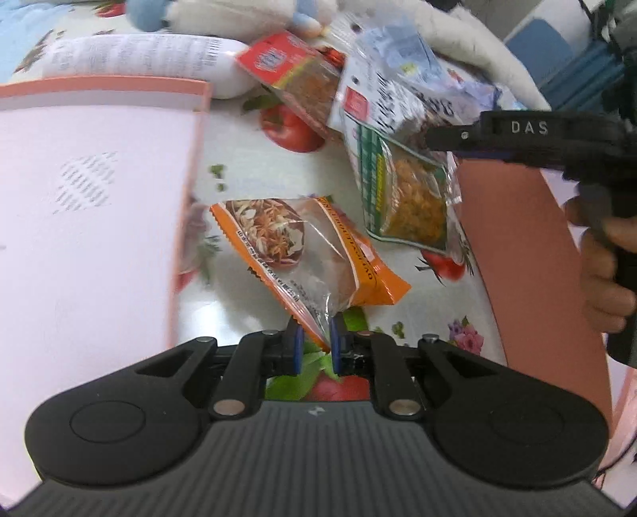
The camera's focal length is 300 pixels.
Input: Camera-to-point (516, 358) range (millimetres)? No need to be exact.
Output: About 250 mm.
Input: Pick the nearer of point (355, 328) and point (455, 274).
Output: Point (355, 328).
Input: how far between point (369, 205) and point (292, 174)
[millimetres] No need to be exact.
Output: About 72 mm.
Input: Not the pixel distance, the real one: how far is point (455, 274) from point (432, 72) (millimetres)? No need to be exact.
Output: About 316 mm.
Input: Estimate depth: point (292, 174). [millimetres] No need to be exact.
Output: About 247 mm.
